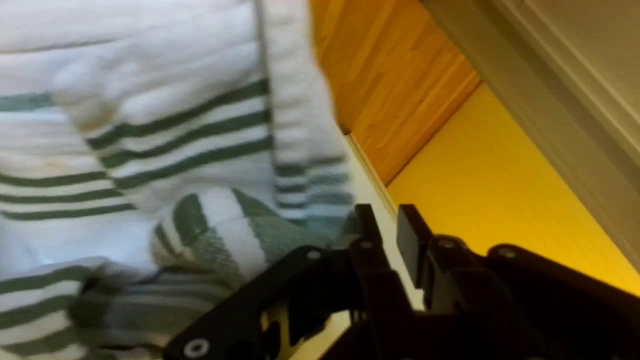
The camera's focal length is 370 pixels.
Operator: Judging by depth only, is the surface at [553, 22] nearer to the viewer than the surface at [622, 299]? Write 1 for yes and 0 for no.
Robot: 0
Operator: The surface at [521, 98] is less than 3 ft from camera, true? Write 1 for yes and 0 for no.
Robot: 0
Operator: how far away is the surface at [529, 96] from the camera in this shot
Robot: 4.3 ft.
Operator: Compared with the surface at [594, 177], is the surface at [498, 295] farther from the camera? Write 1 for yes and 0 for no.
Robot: 0
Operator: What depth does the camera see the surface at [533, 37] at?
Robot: 4.2 ft.
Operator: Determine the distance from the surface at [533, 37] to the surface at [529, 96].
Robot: 0.7 ft.
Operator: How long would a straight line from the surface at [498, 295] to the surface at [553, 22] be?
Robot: 4.7 ft.
